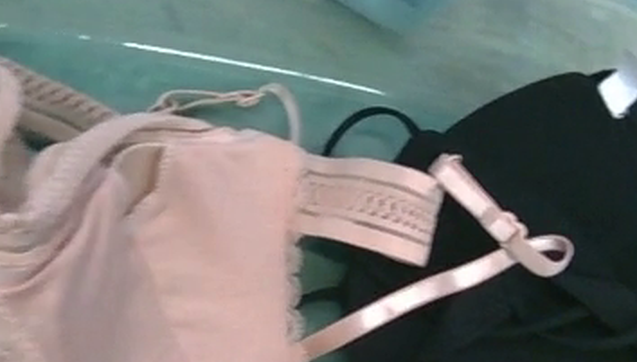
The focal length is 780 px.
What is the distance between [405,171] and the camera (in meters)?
0.285

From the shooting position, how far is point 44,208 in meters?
0.207

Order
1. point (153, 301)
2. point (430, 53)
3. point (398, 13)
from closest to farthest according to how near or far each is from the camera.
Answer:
1. point (153, 301)
2. point (398, 13)
3. point (430, 53)

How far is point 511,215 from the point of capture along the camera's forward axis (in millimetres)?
279

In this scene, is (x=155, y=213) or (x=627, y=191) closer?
(x=155, y=213)

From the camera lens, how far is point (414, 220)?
280mm

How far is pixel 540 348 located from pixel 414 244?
6.3cm

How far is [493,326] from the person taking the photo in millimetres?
274

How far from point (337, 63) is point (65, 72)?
0.369ft

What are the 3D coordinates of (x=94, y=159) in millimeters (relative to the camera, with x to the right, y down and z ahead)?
(-63, -6, 227)

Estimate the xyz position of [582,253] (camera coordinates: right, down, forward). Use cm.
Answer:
(10.3, 2.8, 29.4)

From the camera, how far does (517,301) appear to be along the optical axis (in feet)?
0.917

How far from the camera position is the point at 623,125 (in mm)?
312

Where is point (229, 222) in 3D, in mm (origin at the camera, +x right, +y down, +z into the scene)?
(-30, 15, 265)

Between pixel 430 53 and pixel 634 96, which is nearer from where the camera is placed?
pixel 634 96

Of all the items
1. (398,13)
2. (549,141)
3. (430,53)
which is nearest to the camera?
(549,141)

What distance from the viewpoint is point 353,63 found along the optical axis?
0.350m

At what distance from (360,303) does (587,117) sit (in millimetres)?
120

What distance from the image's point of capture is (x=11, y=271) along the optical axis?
7.92 inches

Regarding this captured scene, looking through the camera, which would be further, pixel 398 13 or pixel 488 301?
pixel 398 13

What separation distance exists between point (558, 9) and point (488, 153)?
0.215 feet

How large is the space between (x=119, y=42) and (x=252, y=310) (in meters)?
0.122

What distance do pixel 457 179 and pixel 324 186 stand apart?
1.91 inches
